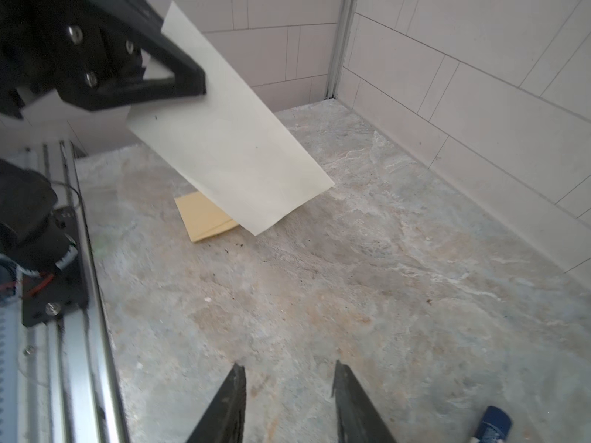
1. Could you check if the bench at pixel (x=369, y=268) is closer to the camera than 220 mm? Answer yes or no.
No
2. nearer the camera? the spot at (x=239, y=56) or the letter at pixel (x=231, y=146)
The letter at pixel (x=231, y=146)
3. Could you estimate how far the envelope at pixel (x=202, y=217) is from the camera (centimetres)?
About 45.9 cm
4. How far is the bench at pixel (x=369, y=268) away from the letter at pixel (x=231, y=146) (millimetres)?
About 329 mm
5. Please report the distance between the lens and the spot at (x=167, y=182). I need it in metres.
About 0.507 m
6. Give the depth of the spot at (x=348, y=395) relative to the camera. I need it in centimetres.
About 7.3 cm
